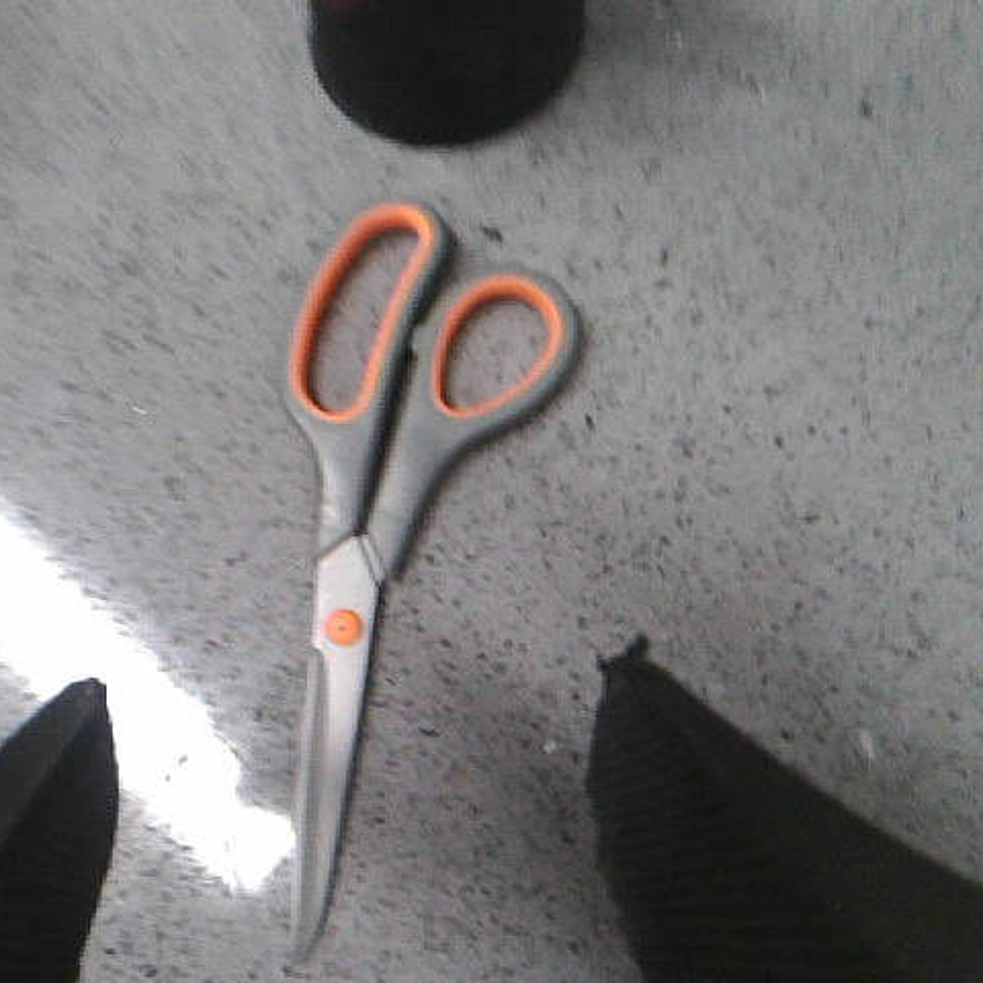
Work out how far the gripper fingertips are from the scissors at (x=383, y=515). Report lengths in centimetres. Format: JSON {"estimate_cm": 14.8}
